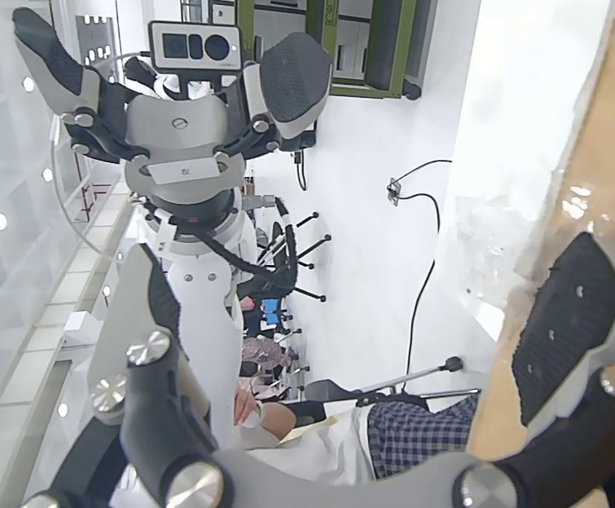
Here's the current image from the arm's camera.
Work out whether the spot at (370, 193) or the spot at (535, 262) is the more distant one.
Comparing how far the spot at (370, 193) and the spot at (535, 262) are from the camera, the farther is the spot at (370, 193).
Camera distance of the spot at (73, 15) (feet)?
The estimated depth of the spot at (73, 15) from the camera is 17.9 feet.
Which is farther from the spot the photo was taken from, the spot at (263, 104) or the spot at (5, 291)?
Between the spot at (263, 104) and the spot at (5, 291), the greater distance from the camera belongs to the spot at (5, 291).
